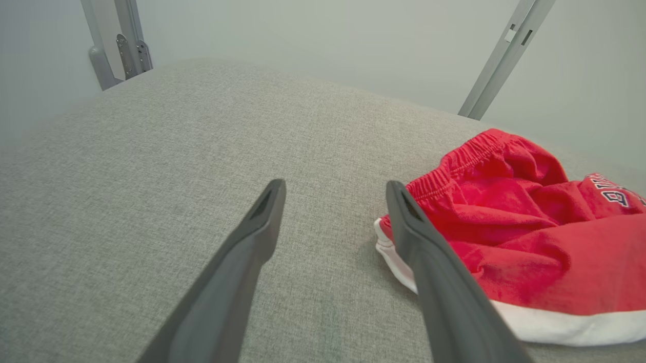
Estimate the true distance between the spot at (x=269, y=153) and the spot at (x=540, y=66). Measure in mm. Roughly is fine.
Somewhere around 745mm.
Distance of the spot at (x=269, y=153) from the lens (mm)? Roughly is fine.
The depth is 238mm.
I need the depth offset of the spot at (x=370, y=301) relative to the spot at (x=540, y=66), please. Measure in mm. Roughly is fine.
-435mm, approximately.
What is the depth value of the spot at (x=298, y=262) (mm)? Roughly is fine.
The depth is 168mm.
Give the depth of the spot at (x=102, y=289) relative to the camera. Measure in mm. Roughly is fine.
It's 138mm away.
